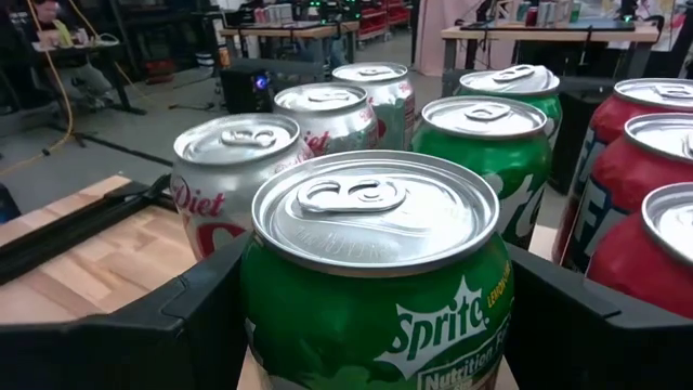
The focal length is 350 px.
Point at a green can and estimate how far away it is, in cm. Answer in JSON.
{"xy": [378, 283], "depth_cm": 6.4}
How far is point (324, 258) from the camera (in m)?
0.066
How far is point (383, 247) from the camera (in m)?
0.068
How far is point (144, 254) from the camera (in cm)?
51.6
